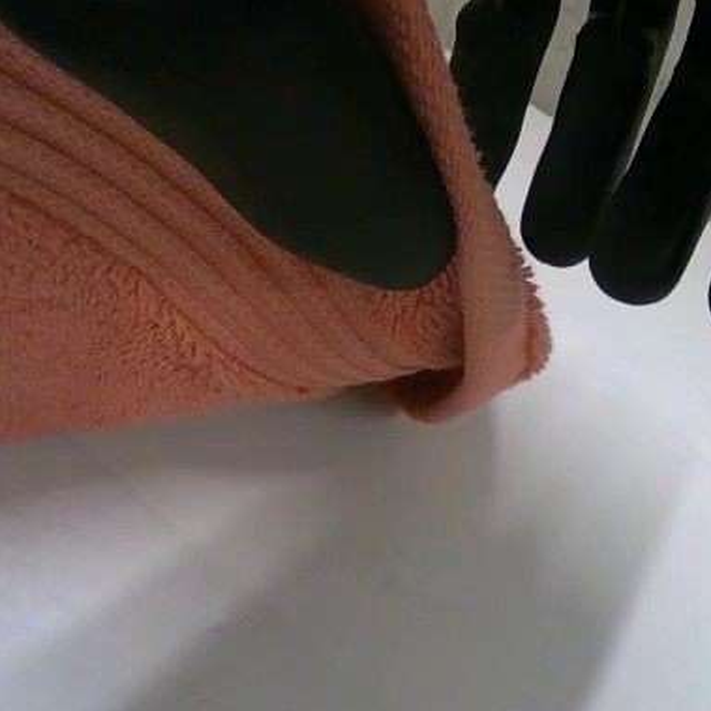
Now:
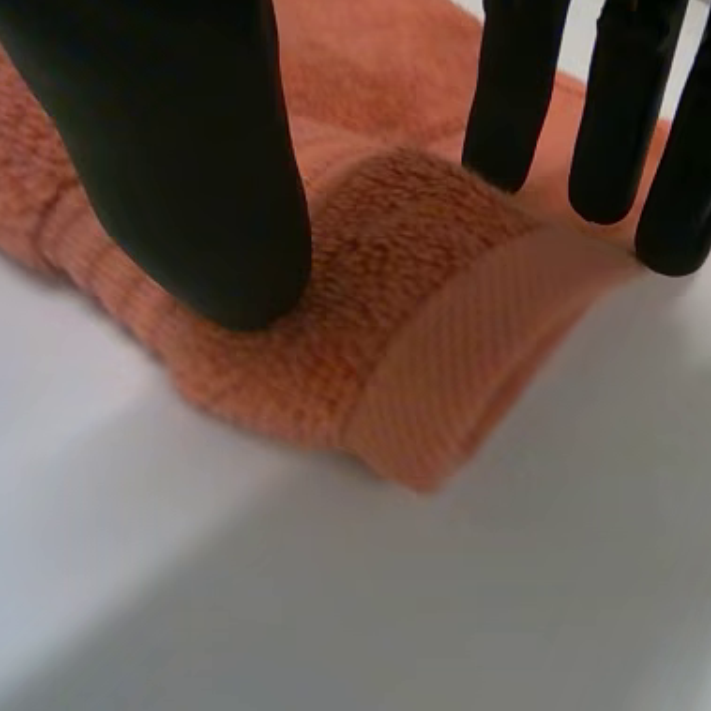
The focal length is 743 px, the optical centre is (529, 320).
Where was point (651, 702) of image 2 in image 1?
out of view
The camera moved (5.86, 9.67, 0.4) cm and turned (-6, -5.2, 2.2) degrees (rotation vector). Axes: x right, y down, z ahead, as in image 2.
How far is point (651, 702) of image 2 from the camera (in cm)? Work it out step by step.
Match in image 1: out of view, so can't triangulate
Depth by eye ≈ 12.7 cm
